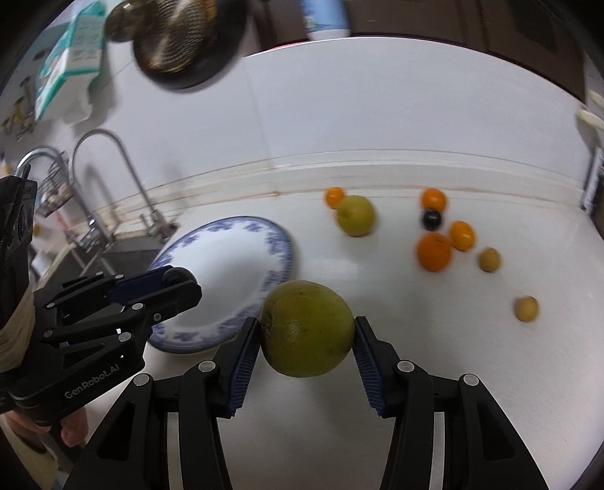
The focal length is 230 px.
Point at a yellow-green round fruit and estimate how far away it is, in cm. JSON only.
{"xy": [307, 322], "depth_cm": 9.5}
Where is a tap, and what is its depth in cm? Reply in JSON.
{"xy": [160, 228], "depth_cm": 37.7}
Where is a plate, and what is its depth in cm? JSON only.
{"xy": [238, 257], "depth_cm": 28.2}
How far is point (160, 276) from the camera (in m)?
0.15
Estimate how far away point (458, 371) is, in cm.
14.2
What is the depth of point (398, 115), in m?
0.28
